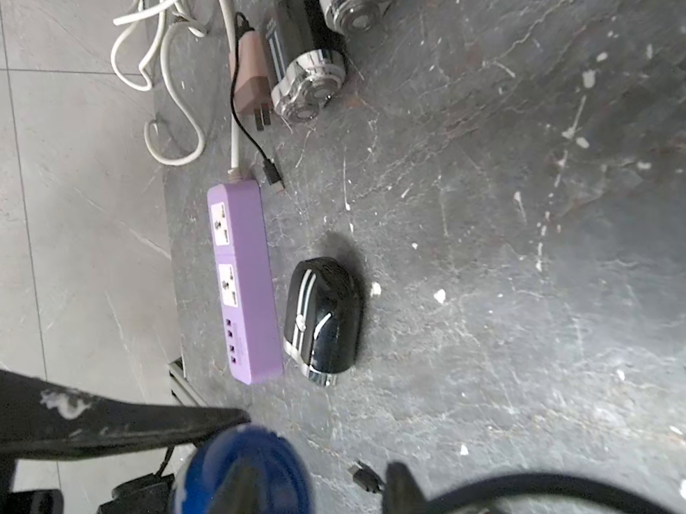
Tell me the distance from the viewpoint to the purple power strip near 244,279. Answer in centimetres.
approximately 39.0 cm
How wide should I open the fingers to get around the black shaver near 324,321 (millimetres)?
approximately 50 mm
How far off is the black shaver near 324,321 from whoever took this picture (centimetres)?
approximately 28.3 cm
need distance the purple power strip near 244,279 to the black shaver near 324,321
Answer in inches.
approximately 5.0 in
